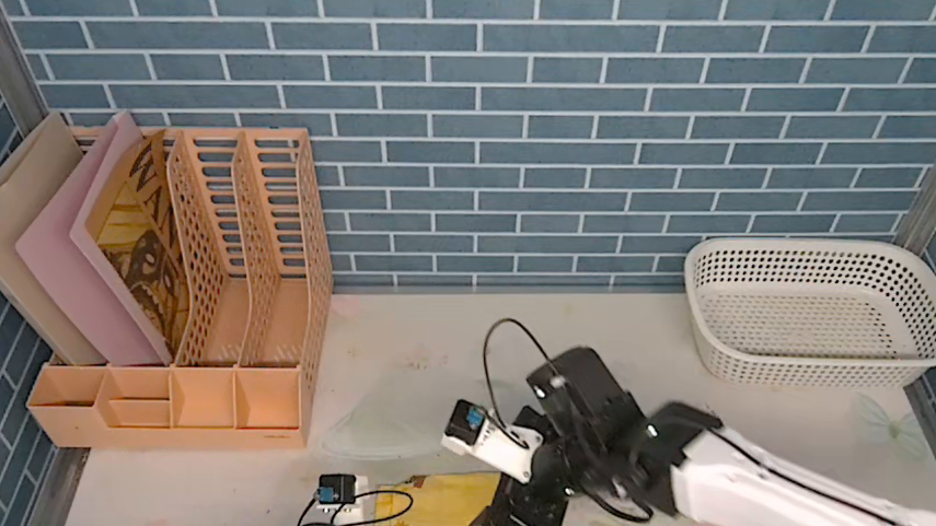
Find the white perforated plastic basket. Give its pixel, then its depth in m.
(782, 308), 1.215 m
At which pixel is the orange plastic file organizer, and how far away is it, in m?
(252, 361), 1.085 m
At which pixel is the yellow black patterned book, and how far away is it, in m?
(137, 222), 1.006 m
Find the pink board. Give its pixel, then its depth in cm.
(67, 248), 87.7 cm
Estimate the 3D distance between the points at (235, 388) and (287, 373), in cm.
6.7
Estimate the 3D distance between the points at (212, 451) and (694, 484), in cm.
67.9
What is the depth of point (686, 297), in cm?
112.1
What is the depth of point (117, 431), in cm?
102.8
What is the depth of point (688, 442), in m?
0.606
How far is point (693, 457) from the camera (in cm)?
59.5
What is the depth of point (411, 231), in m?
1.183
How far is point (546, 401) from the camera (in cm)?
68.9
